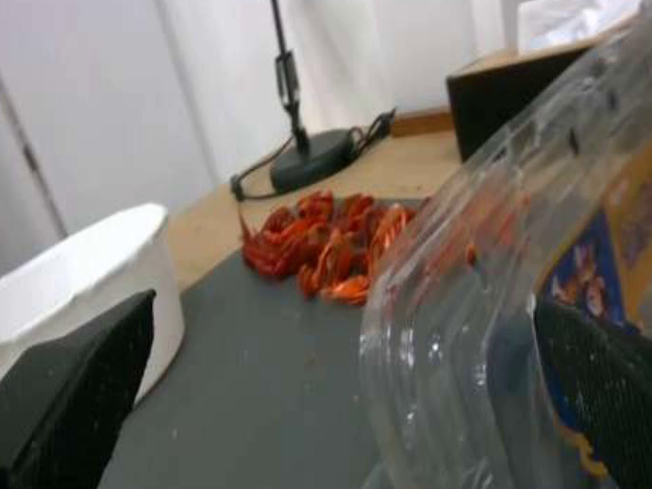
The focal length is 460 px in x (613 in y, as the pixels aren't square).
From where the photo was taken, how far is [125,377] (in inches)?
3.95

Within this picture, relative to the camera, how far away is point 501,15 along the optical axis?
0.612 m

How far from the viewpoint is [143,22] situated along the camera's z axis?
1189mm

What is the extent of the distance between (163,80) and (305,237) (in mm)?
940

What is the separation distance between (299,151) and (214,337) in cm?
40.7

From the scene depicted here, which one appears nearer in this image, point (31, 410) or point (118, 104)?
point (31, 410)

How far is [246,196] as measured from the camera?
0.765 meters

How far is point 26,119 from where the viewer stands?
103.8 cm

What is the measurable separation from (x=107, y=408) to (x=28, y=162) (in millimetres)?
1174

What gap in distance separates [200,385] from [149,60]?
3.351ft

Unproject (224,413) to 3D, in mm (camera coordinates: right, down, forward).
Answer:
(-73, 91, 319)

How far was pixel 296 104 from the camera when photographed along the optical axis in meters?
0.745

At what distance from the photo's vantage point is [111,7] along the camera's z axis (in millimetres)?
1137

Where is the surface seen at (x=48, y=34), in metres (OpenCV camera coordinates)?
(-0.645, -0.365, 1.057)

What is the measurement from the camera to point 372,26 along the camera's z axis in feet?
2.542

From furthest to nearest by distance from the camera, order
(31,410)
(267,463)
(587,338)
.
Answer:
1. (267,463)
2. (587,338)
3. (31,410)

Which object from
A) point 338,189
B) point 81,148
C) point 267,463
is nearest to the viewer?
point 267,463

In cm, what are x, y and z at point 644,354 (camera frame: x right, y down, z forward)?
(6.3, 1.6, 9.2)

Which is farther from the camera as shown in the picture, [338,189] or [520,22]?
[338,189]

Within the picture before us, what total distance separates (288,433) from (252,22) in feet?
2.804

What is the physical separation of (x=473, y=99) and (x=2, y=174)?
1.048 metres

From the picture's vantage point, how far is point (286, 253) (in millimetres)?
459

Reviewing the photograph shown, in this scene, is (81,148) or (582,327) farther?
(81,148)
